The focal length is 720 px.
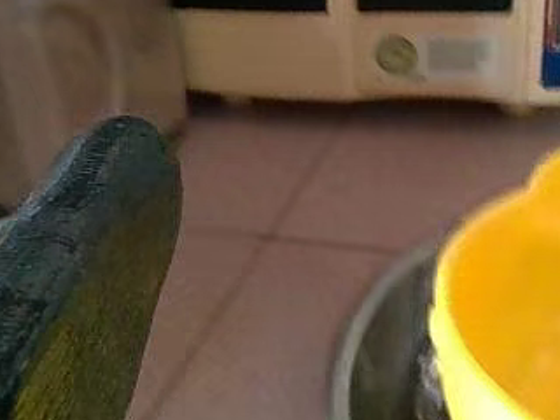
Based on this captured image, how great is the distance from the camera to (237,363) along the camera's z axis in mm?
230

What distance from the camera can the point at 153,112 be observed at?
0.333m

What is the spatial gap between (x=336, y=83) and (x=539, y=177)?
0.531 feet

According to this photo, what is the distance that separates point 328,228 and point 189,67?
129mm

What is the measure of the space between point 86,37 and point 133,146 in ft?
0.684

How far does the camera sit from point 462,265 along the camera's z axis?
17.1cm

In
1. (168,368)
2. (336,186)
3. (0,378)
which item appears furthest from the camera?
(336,186)

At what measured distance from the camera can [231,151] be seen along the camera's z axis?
0.353 m

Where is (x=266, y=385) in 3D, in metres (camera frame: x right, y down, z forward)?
(-0.003, 0.052, 0.219)

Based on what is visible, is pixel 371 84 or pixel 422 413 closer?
pixel 422 413

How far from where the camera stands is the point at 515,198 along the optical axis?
0.189 metres

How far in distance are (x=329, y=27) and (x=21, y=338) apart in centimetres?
28.5

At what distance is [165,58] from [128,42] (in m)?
0.031

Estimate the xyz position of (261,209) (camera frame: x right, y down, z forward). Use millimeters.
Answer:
(-7, -1, 306)

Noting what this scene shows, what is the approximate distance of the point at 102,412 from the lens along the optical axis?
80 mm

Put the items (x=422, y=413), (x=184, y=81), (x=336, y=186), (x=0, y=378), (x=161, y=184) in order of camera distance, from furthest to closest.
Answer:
(x=184, y=81)
(x=336, y=186)
(x=422, y=413)
(x=161, y=184)
(x=0, y=378)

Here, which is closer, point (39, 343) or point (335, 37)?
point (39, 343)

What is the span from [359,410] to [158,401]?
7.4 cm

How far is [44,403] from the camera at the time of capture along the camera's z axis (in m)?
0.067

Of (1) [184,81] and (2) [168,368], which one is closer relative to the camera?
(2) [168,368]

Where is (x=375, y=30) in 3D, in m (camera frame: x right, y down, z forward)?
(0.044, -0.084, 0.323)

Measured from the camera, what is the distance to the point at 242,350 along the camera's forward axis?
0.769 feet

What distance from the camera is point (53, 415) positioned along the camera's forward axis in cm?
6.9
